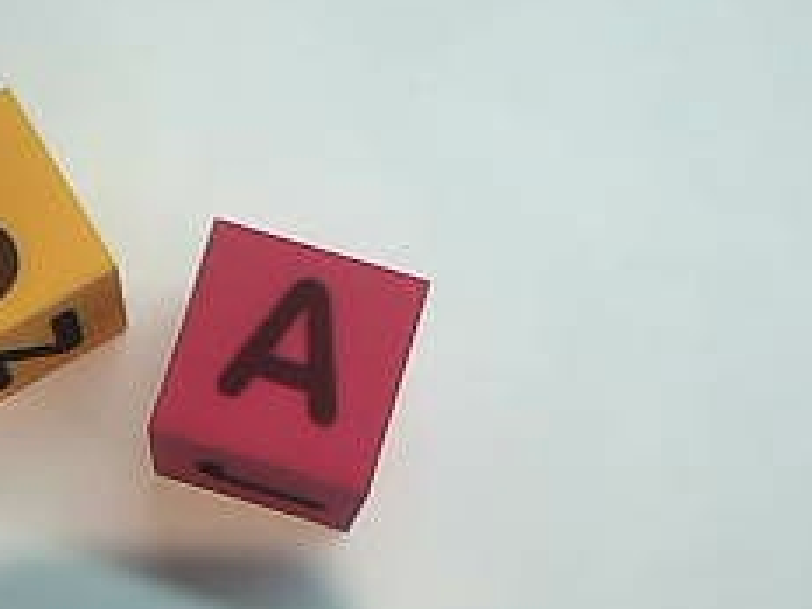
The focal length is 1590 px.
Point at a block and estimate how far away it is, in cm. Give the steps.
Location: (295, 341)
Edge pixels: (247, 498), (322, 250)
Span in pixels = √((322 − 247)² + (498 − 250)²) = 259 px
Actual span ≈ 6.0 cm
Distance = focal length × actual span ÷ span in pixels = 1590 × 6.0 ÷ 259 = 36.8 cm
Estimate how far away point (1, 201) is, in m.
0.354
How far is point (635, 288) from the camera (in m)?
0.407
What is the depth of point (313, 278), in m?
0.352
